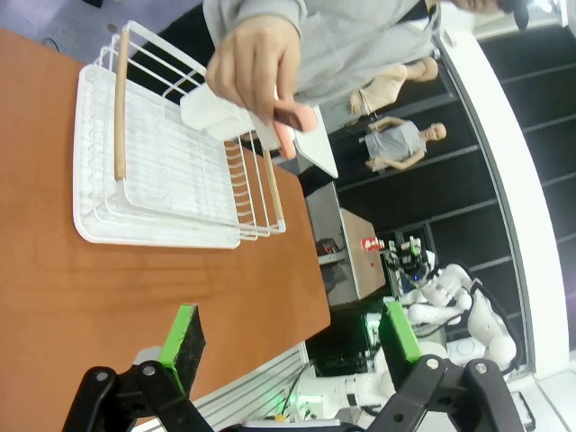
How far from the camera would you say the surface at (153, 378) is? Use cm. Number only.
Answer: 9.0
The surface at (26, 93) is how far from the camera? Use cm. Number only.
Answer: 34.1
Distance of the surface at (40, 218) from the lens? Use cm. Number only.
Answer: 34.4
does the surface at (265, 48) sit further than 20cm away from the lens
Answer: yes
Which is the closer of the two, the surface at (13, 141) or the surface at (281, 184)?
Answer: surface at (13, 141)
